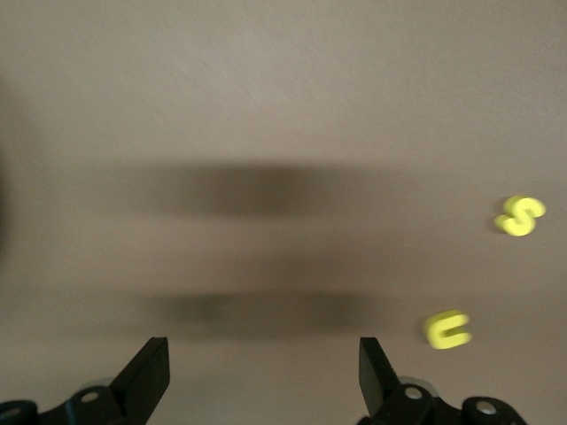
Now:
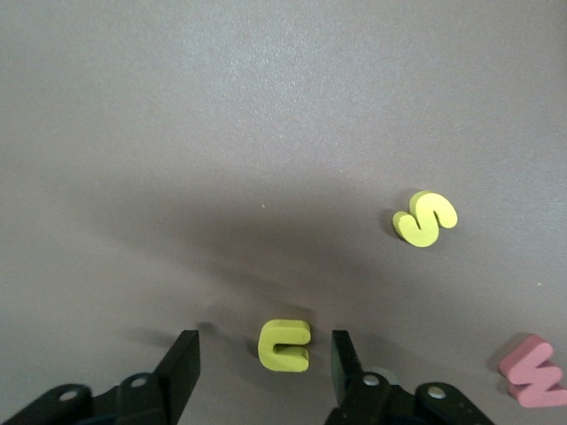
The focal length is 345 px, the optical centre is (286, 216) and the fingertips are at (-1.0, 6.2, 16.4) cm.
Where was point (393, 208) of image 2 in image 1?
[495, 213]
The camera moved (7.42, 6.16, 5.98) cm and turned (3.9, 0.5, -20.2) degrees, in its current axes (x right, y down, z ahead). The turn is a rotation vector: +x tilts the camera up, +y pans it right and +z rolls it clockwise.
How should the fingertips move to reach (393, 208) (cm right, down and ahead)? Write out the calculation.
Same point in image 1: (495, 213)
Lens distortion: small
Without the rotation = (495, 213) rotated by (-3.9, -0.5, 20.2) degrees = (477, 308)
Parallax in y = 308 - 208 = 100 px
Pixels from centre = 308 - 216 = 92 px
Depth = (focal length * move down - pixels from centre * move ahead) / parallax = (345 * 6.16 - 92 * 5.98) / 100 = (2125.2 - 550.16) / 100 = 1575.04 / 100 = 15.8 cm
Right of the camera = (x - centre x) * depth / focal length = (393 - 286) * 15.8 / 345 = 4.9 cm
Down from the camera = (y - centre y) * depth / focal length = (208 - 216) * 15.8 / 345 = -0.4 cm
Offset = (right, down, depth) - fingertips = (4.9, -0.4, 15.8) - (-1.0, 6.2, 16.4) = (5.9, -6.6, -0.6) cm
Would closing now pinch that exact spot? no
